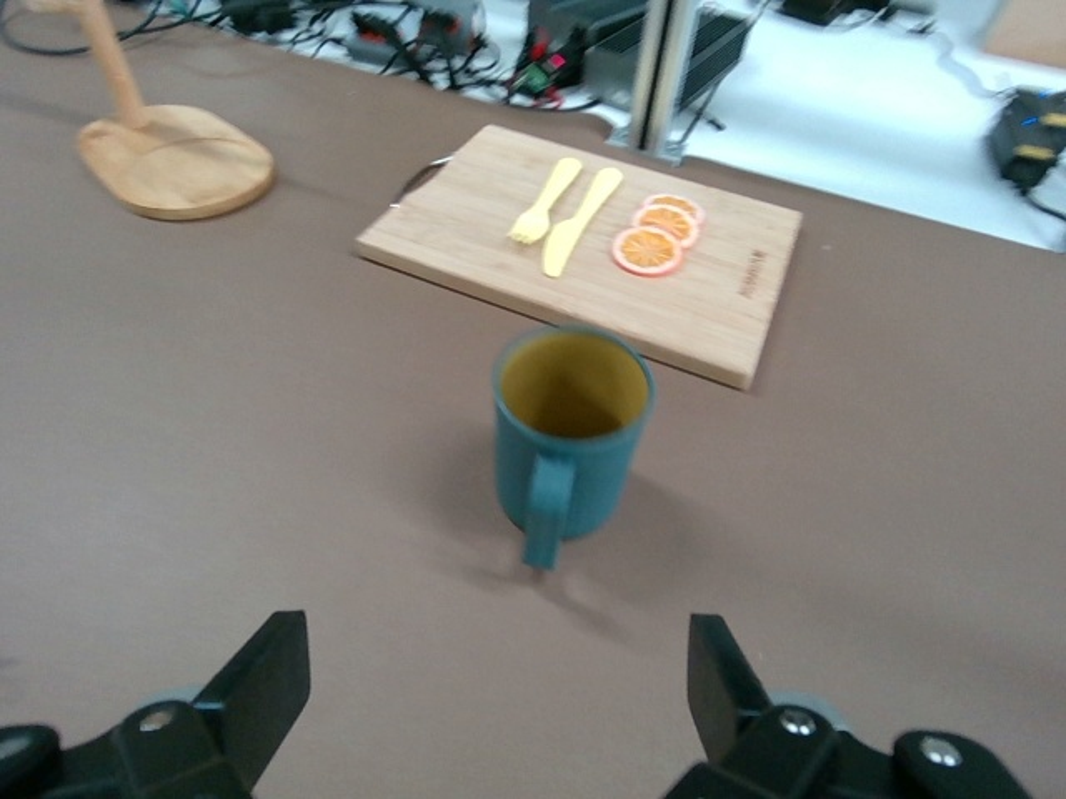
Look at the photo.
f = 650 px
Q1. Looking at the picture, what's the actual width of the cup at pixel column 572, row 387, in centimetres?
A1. 7.3

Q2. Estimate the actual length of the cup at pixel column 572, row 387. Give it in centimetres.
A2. 11.8

